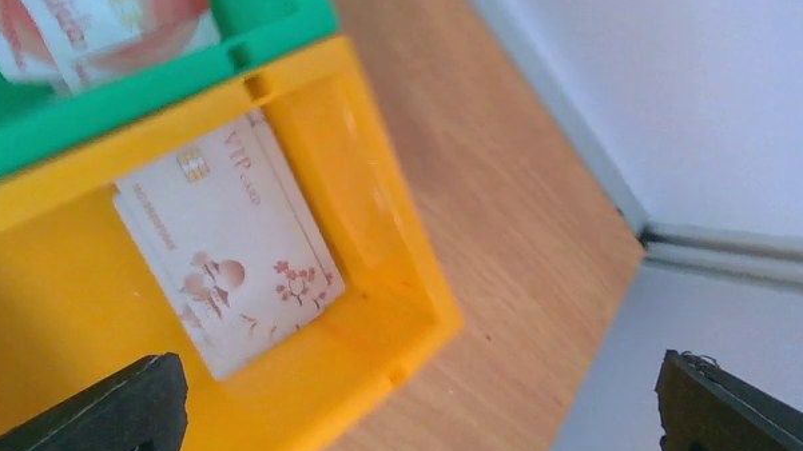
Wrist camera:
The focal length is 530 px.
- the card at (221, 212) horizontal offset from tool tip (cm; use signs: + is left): 8
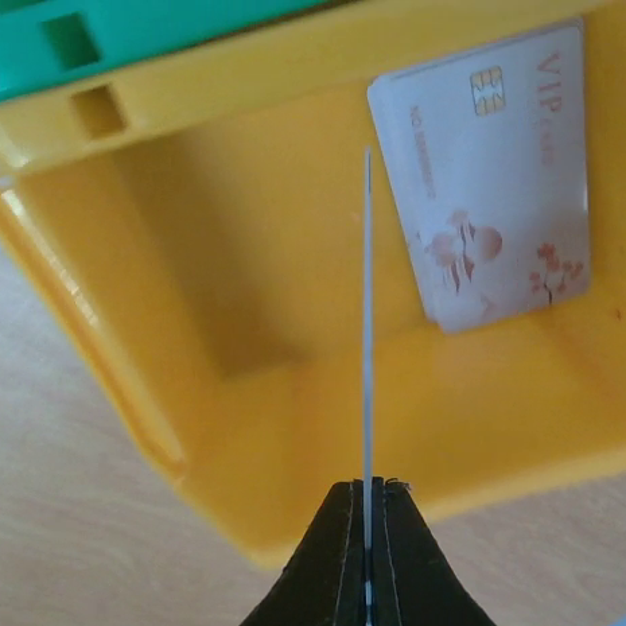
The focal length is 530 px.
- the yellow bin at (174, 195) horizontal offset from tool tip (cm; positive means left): 6
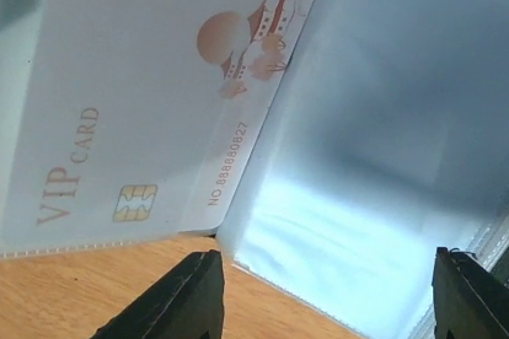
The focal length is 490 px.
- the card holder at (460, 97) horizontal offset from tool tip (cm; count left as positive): -3
